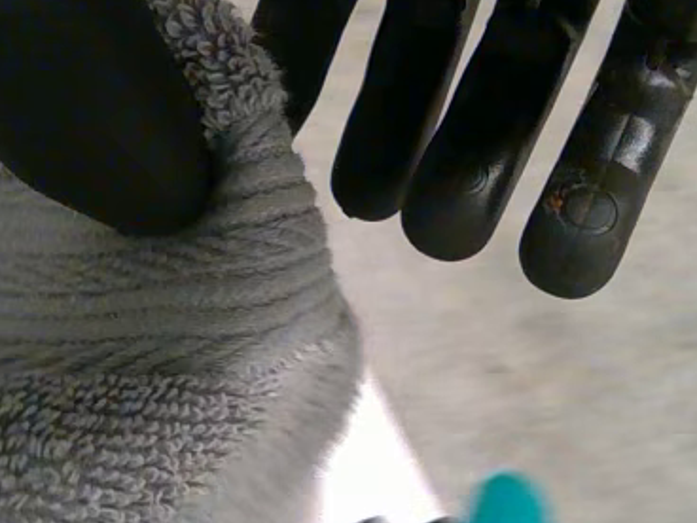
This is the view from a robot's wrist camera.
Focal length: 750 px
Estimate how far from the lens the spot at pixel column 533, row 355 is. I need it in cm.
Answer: Roughly 60.1 centimetres
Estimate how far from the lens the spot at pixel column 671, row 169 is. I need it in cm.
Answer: Roughly 54.7 centimetres
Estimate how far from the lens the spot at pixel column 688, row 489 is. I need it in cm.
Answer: Roughly 56.6 centimetres
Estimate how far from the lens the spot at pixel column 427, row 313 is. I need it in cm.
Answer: Roughly 63.2 centimetres
